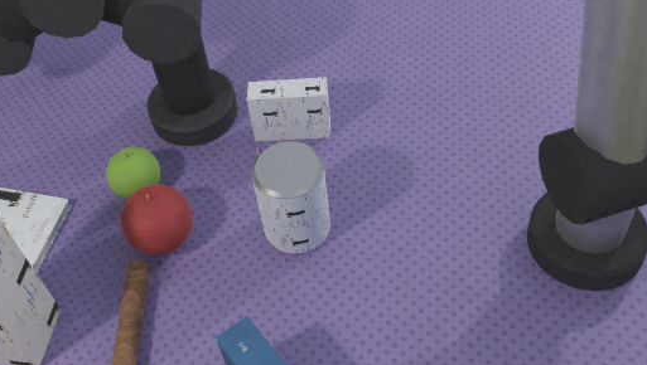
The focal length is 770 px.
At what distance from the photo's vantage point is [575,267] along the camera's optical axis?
775 mm

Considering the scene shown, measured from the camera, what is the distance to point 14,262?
0.711 meters

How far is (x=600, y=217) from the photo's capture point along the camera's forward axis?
0.706 meters

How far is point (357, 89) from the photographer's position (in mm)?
987

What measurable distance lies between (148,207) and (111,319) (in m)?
0.126

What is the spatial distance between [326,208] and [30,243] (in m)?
0.343

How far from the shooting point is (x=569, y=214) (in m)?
0.728

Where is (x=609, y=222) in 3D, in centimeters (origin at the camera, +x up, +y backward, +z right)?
(-3.6, -73.9, 26.2)

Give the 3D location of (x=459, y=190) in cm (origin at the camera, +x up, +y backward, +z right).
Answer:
(-0.9, -88.1, 15.1)

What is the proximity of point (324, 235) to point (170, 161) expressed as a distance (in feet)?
0.745

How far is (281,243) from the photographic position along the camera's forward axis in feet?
2.714

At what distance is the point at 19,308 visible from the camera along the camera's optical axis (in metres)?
0.727

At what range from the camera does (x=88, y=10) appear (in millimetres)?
774

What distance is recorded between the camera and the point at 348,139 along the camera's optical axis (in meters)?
0.938

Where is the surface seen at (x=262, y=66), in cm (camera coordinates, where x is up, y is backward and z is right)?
(15.8, -102.7, -8.2)
